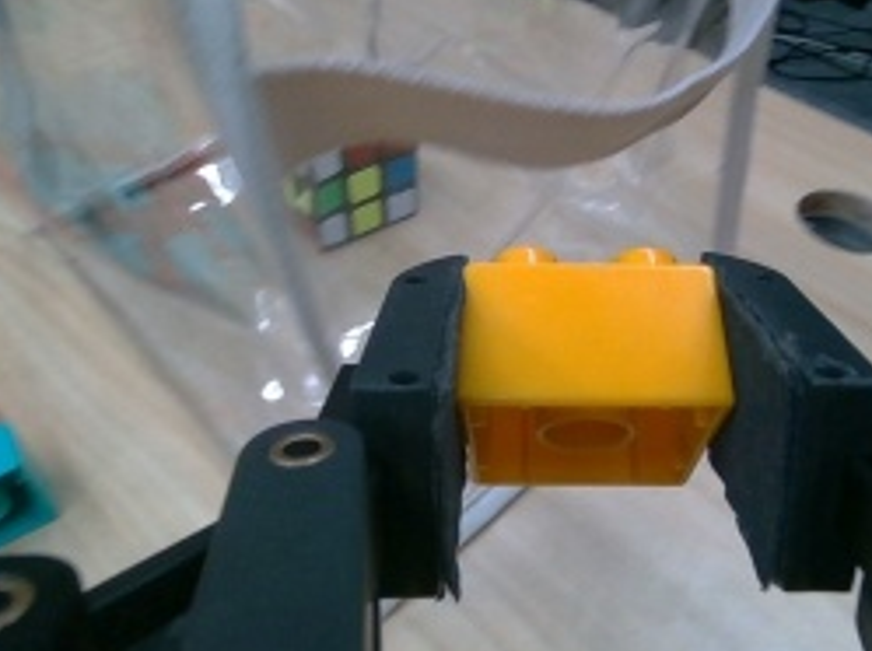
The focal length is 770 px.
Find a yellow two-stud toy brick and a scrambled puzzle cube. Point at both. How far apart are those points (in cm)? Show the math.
Yellow two-stud toy brick: at (597, 383), depth ≈ 9.0 cm
Scrambled puzzle cube: at (355, 190), depth ≈ 33.0 cm
Difference in the image plane ≈ 9.2 cm
Depth difference = 33.0 - 9.0 = 24.0 cm
Straight-line distance = √(difference in the image plane² + depth difference²) = √(9.2² + 24.0²) = 25.7 cm
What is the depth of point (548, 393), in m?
0.089
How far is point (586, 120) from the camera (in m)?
0.151
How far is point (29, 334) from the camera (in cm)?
29.9
